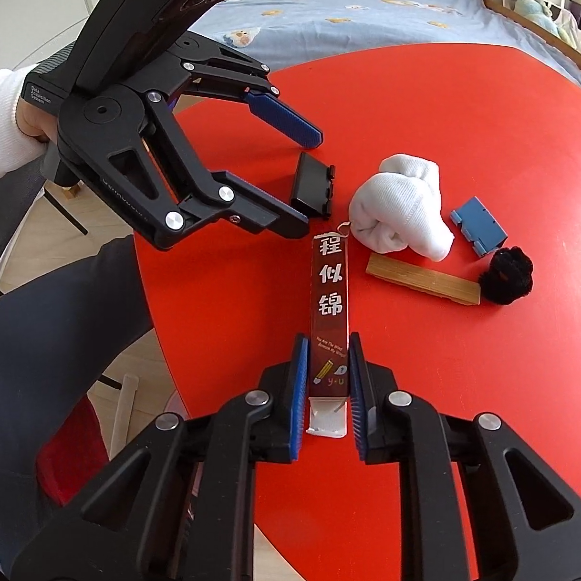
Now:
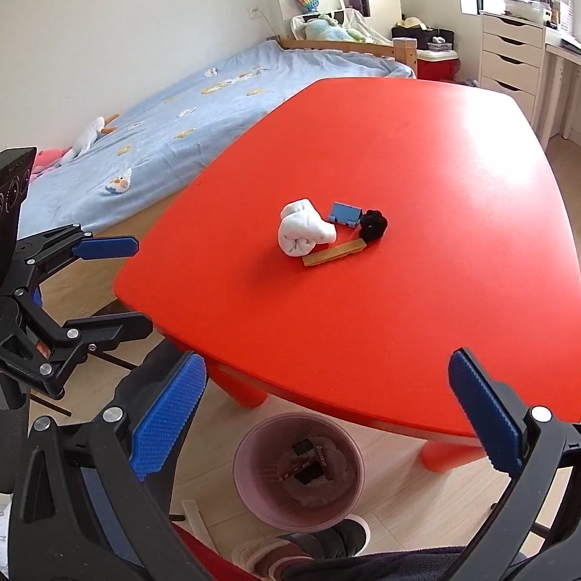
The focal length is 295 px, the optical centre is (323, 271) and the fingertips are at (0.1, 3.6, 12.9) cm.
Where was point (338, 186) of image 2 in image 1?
[486, 179]
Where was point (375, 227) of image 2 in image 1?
[510, 284]
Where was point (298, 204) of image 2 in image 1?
[419, 166]
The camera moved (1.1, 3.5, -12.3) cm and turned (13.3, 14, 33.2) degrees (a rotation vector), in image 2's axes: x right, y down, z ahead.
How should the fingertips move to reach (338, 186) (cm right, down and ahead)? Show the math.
Same point in image 1: (486, 179)
Lens distortion: too large to triangulate
Estimated depth: about 34.3 cm
Right of the camera: about 1.8 cm
Down from the camera: about -10.1 cm
Offset = (right, down, depth) - fingertips = (1.8, -10.1, 34.3) - (0.1, 3.6, 12.9) = (1.7, -13.7, 21.4) cm
Is that point where the fingertips would close? no
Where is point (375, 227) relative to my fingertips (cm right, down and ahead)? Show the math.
Same point in image 1: (510, 284)
Lens distortion: too large to triangulate
Estimated depth: about 26.9 cm
Right of the camera = (x - centre x) * depth / focal length = (375 - 323) * 26.9 / 295 = 4.7 cm
Down from the camera = (y - centre y) * depth / focal length = (227 - 271) * 26.9 / 295 = -4.0 cm
Offset = (right, down, depth) - fingertips = (4.7, -4.0, 26.9) - (0.1, 3.6, 12.9) = (4.6, -7.6, 14.0) cm
Is that point where the fingertips would close? no
